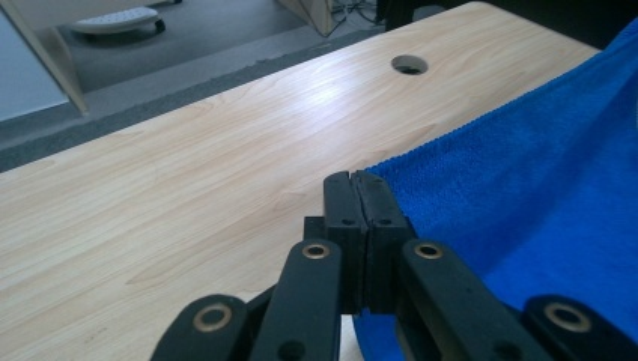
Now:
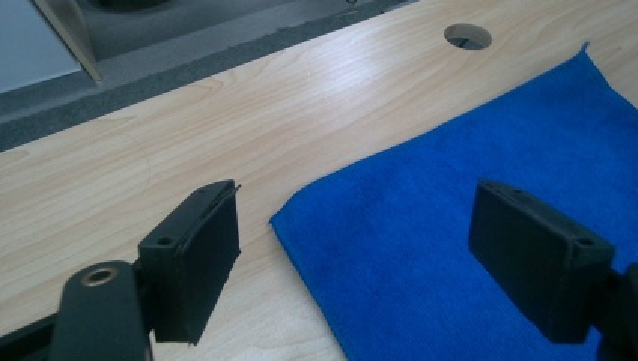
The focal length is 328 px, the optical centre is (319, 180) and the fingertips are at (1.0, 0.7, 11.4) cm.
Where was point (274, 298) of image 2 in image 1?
[258, 258]
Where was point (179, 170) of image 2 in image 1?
[181, 171]
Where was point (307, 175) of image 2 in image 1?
[282, 171]
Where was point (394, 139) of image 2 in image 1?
[351, 143]
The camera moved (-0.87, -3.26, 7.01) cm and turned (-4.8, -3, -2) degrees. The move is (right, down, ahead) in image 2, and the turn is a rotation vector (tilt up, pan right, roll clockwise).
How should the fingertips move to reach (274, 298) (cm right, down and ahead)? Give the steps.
Same point in image 1: (258, 258)
Lens distortion: small
Without the rotation = (258, 258) rotated by (4.8, 3, 2) degrees = (274, 227)
Parallax in y = 227 - 298 = -71 px
Pixels from centre = 227 - 180 = 47 px
Depth = (focal length × move down - pixels from centre × move ahead) / parallax = (328 × (-3.26) - 47 × 7.01) / (-71) = (-1069.28 - 329.47) / (-71) = -1398.75 / (-71) = 19.7 cm
Right of the camera = (x - centre x) × depth / focal length = (274 - 319) × 19.7 / 328 = -2.7 cm
Down from the camera = (y - centre y) × depth / focal length = (298 - 180) × 19.7 / 328 = 7.1 cm
From the fingertips = (right, down, depth) - fingertips = (-2.7, 7.1, 19.7) - (1.0, 0.7, 11.4) = (-3.7, 6.4, 8.3) cm
Between the fingers? no
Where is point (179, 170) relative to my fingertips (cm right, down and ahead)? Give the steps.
Same point in image 1: (181, 171)
Lens distortion: small
Without the rotation = (181, 171) rotated by (4.8, 3, 2) degrees = (201, 139)
Parallax in y = 139 - 170 = -31 px
Pixels from centre = 139 - 180 = -41 px
Depth = (focal length × move down - pixels from centre × move ahead) / parallax = (328 × (-3.26) - (-41) × 7.01) / (-31) = (-1069.28 - (-287.41)) / (-31) = -781.87 / (-31) = 25.2 cm
Right of the camera = (x - centre x) × depth / focal length = (179 - 319) × 25.2 / 328 = -10.8 cm
Down from the camera = (y - centre y) × depth / focal length = (170 - 180) × 25.2 / 328 = -0.8 cm
From the fingertips = (right, down, depth) - fingertips = (-10.8, -0.8, 25.2) - (1.0, 0.7, 11.4) = (-11.8, -1.5, 13.8) cm
Between the fingers? no
